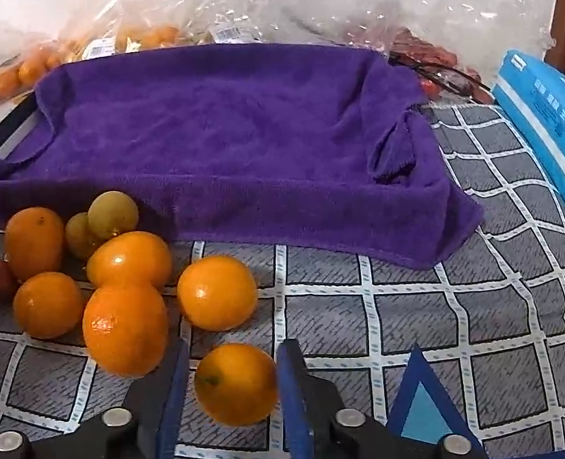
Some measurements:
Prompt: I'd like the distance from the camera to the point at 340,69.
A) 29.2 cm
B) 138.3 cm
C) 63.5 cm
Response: A

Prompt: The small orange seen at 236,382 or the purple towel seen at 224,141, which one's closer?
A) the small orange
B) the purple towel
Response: A

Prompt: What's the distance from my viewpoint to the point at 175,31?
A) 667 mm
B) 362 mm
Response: B

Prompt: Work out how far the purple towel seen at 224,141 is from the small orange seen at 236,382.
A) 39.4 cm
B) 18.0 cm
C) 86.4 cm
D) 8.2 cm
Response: B

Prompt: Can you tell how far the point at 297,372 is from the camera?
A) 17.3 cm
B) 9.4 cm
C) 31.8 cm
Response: B

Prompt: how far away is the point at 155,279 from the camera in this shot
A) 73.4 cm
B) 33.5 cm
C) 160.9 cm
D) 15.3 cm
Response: D

